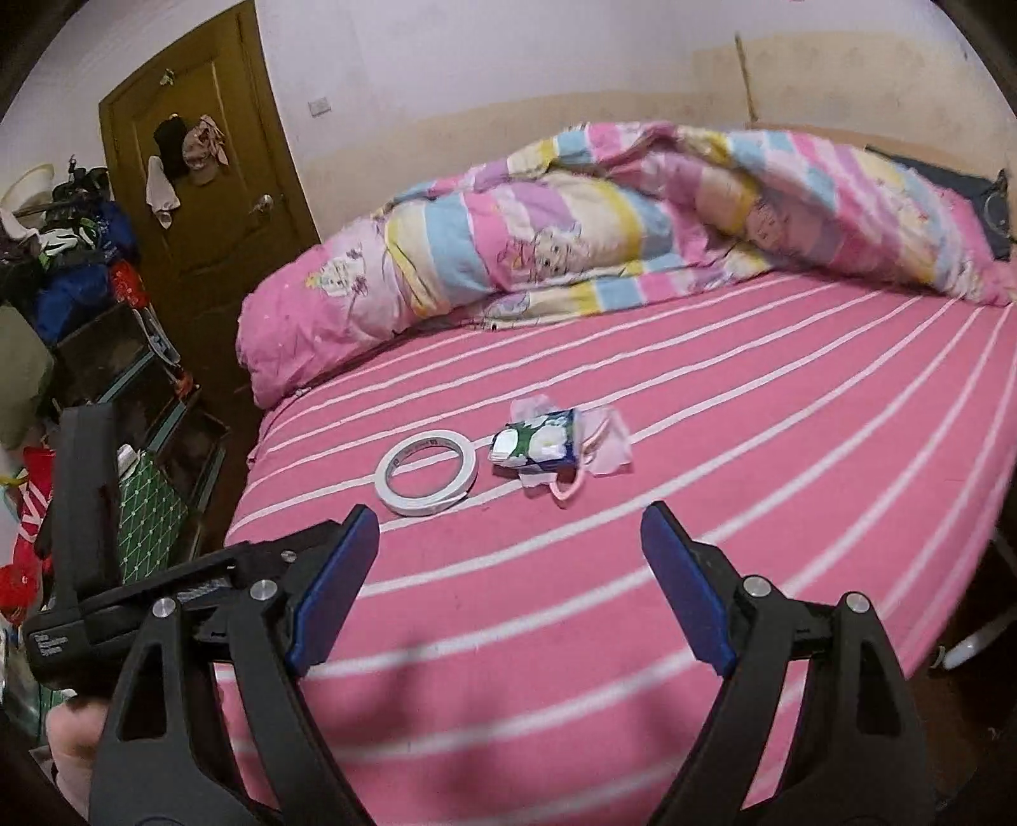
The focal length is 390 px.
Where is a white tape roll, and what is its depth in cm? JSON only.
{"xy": [411, 506], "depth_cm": 32.9}
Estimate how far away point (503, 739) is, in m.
0.167
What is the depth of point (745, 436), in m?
0.311
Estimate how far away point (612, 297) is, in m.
0.565
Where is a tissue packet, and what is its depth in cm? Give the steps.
Pixel: (548, 440)
Edge pixels: (490, 448), (581, 438)
Apparent size = √((581 - 490)² + (448 - 438)²) = 92 px
Actual size ≈ 8.1 cm
Distance = focal length × actual size / apparent size = 390 × 8.1 / 92 = 34.3 cm
